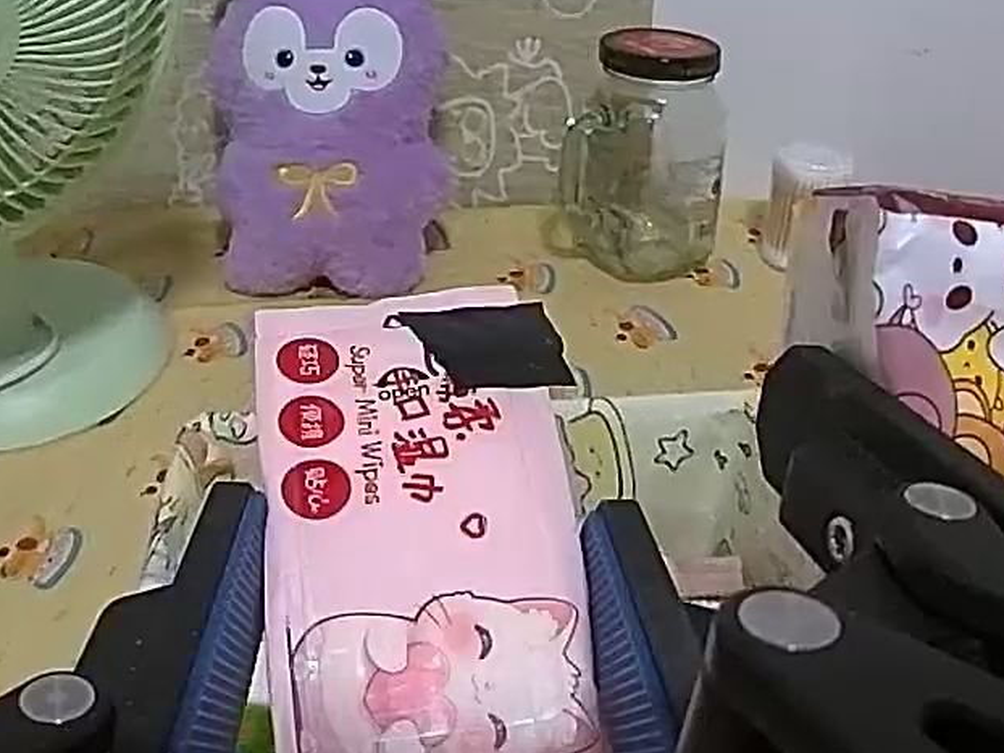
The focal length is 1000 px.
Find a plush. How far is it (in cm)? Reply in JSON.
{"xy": [322, 58], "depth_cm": 55.1}
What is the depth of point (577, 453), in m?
0.32
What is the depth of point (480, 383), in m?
0.13
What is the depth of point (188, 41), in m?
0.62
